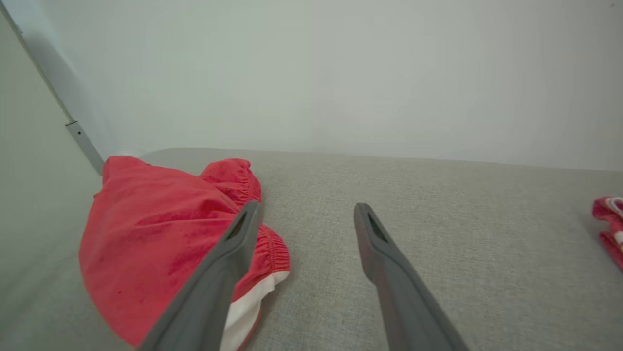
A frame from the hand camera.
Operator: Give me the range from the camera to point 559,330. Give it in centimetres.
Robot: Approximately 14.5 centimetres.
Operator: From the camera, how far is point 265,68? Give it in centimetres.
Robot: Approximately 62.0 centimetres.
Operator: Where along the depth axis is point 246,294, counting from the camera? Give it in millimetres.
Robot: Approximately 157 millimetres.
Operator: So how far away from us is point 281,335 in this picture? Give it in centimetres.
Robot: Approximately 17.0 centimetres.
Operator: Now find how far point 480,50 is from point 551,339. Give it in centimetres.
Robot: Approximately 49.6 centimetres.
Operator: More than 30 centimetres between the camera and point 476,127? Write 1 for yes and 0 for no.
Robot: 1
